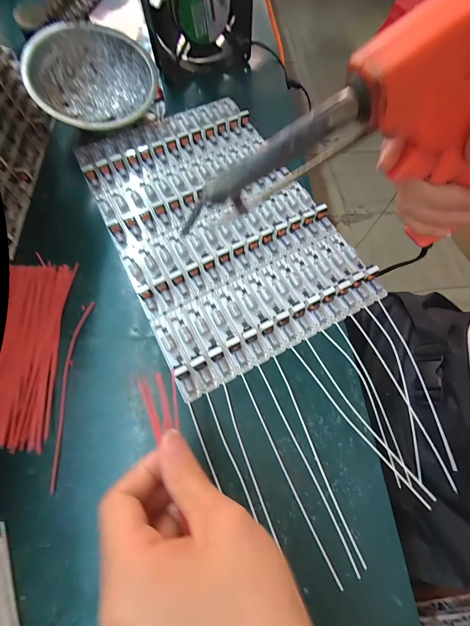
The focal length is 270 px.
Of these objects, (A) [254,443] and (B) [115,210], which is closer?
(A) [254,443]

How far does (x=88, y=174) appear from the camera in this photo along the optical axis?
27.9cm

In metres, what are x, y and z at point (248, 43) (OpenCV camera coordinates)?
(0.017, -0.355, 0.355)

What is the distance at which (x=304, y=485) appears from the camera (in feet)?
0.61

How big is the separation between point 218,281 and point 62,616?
0.24 m

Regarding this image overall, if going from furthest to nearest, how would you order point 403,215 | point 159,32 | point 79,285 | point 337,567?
point 159,32 > point 79,285 > point 403,215 > point 337,567

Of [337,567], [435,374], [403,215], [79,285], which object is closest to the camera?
[337,567]

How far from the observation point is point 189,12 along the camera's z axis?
310mm

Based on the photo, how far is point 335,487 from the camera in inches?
7.27

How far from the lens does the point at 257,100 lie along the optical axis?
373 mm

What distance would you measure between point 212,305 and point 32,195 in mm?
231

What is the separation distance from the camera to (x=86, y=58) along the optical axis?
31.6 cm

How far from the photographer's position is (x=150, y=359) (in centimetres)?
21.7

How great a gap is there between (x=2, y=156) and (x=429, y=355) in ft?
1.65

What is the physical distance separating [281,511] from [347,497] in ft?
0.15

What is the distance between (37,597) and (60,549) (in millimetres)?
25

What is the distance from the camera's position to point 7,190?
27.7cm

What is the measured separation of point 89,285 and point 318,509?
0.25 metres

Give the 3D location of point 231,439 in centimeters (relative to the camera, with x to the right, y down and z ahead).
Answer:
(-0.3, 9.2, 19.6)

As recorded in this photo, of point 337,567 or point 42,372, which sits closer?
point 337,567

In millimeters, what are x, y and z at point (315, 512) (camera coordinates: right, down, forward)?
(54, 132, 179)

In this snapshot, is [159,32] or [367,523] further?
[159,32]

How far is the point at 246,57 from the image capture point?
361 mm
